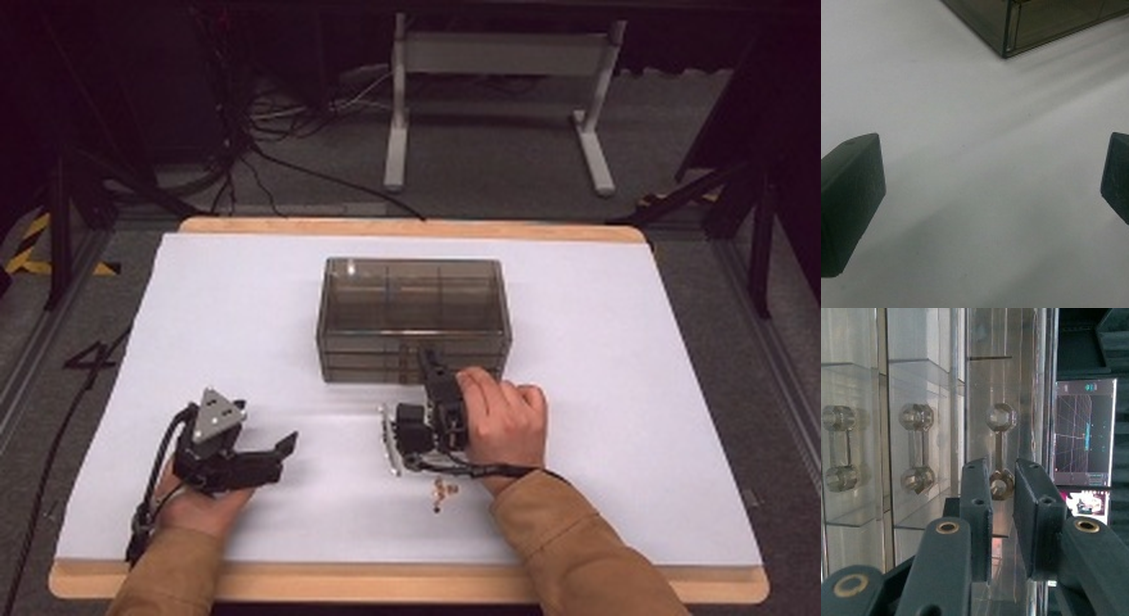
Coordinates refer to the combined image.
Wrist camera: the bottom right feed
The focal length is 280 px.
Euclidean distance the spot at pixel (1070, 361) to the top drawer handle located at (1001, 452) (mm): 1546
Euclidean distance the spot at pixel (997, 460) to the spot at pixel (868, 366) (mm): 58
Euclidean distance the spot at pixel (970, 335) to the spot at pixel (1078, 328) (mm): 1868
